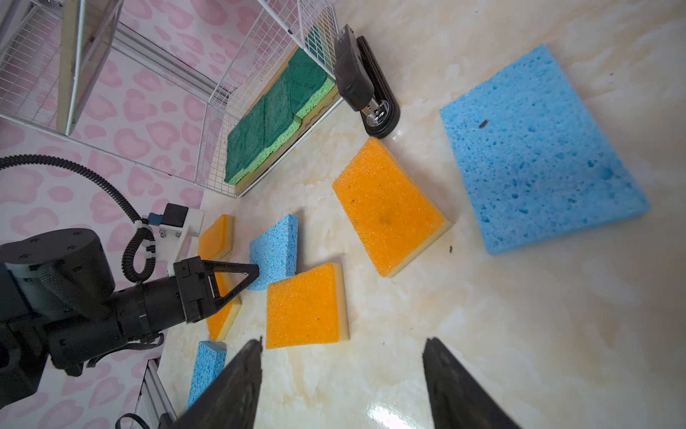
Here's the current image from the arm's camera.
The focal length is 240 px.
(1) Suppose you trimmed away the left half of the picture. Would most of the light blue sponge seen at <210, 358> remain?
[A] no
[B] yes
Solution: [A] no
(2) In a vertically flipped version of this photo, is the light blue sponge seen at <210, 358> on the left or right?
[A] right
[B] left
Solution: [B] left
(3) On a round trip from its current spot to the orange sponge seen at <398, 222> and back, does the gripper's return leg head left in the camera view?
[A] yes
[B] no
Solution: [A] yes
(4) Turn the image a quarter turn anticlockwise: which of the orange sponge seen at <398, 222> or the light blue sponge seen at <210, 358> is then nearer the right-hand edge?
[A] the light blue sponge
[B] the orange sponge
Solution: [A] the light blue sponge
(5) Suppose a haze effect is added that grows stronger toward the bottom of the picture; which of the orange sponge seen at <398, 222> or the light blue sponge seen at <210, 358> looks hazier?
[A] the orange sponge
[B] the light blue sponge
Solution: [B] the light blue sponge
